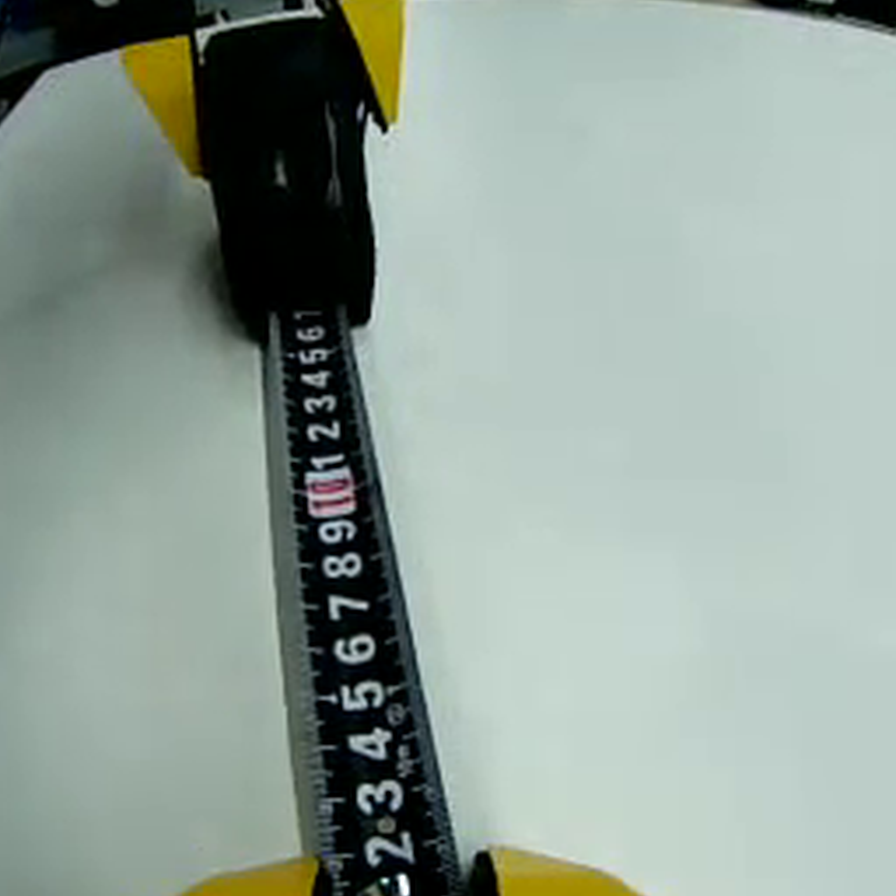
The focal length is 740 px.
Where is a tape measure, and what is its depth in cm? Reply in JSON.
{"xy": [372, 785], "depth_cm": 12.6}
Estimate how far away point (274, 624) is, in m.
0.160
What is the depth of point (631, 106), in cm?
33.3
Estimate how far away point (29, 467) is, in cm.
19.3
